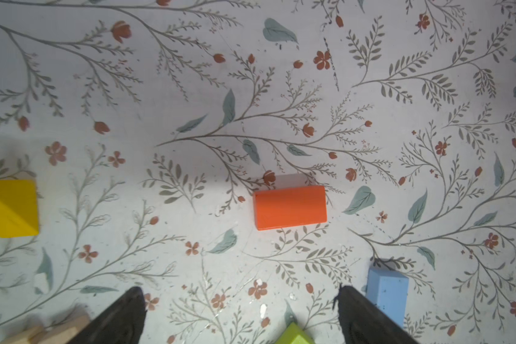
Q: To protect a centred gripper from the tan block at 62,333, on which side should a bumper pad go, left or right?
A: left
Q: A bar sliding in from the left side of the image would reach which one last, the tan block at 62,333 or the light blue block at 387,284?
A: the light blue block
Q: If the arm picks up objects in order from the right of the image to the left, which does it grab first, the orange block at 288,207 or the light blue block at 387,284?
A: the light blue block
